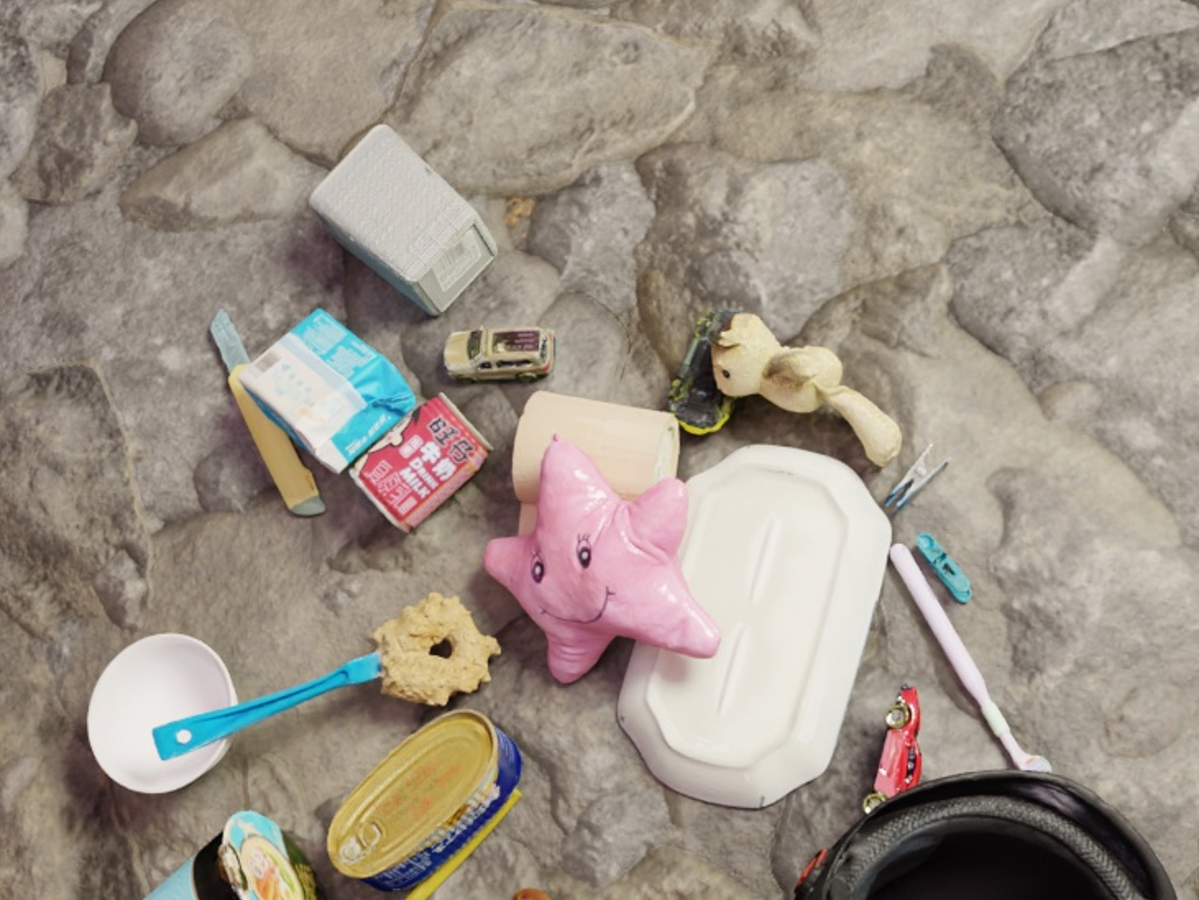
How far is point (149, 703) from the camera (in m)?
1.105
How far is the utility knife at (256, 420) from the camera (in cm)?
121.8
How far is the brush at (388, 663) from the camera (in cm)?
109.2
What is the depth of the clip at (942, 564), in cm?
105.1
